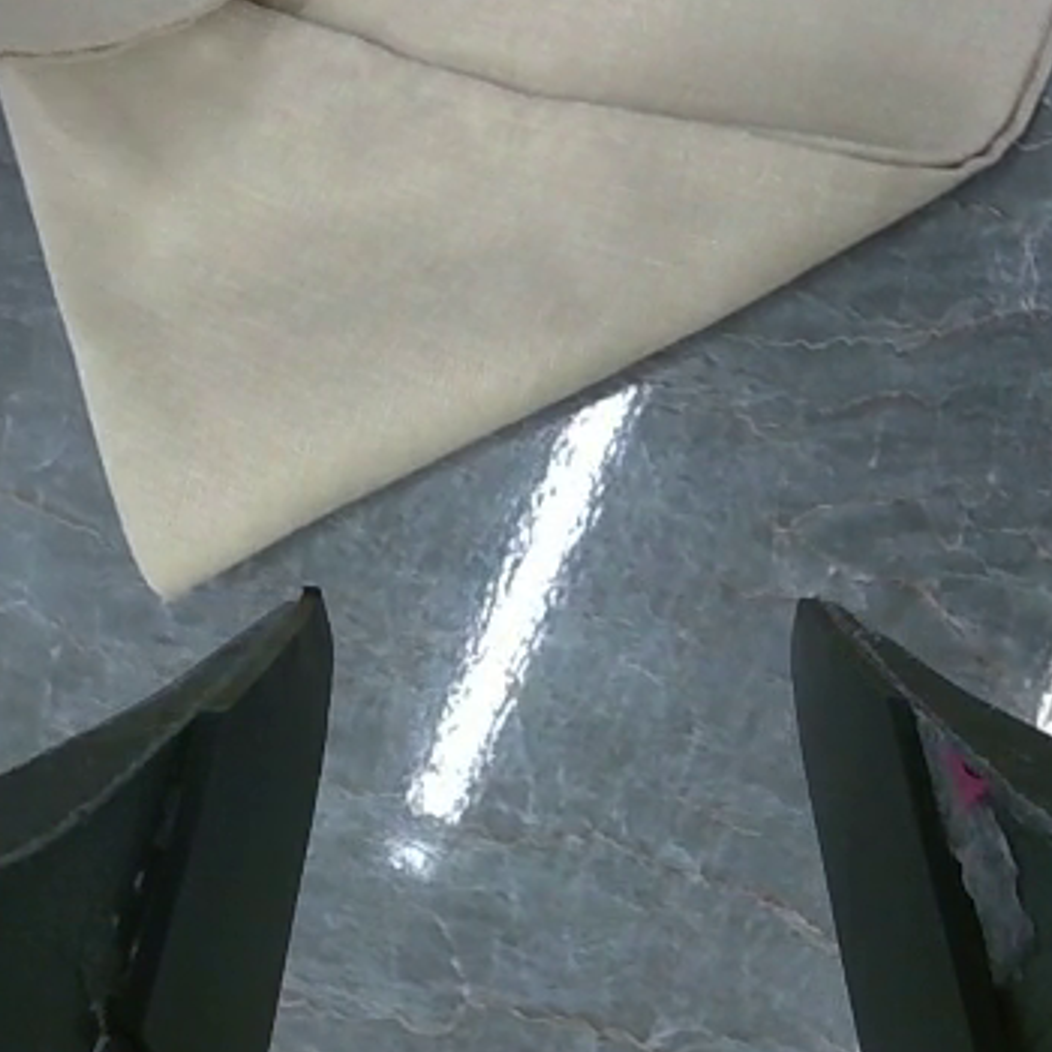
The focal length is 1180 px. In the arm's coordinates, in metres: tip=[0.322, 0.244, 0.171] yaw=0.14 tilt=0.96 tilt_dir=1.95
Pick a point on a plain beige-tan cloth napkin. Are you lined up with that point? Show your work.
Plain beige-tan cloth napkin: pixel (437, 73)
Going straight down, the gripper lands at: (760, 584)
Gap right in the image ≈ -0.086 m
Gap up in the image ≈ 0.138 m
Image right, in the arm's axes = (cos(yaw), sin(yaw)) = (cos(0.14), sin(0.14)) = (0.990, 0.140)
Image up, in the arm's axes = (-sin(yaw), cos(yaw)) = (-0.140, 0.990)
Move = gap right · image right + gap up · image up = -0.086 · (0.990, 0.140) + 0.138 · (-0.140, 0.990) = (-0.104, 0.125) m
Target = tip + move = (0.322, 0.244) + (-0.104, 0.125) = (0.218, 0.369) m
Distance to move = √((-0.104)² + 0.125²) = 0.163 m
Lined up (within 0.02 m)? 0.163 ≥ 0.02, so no
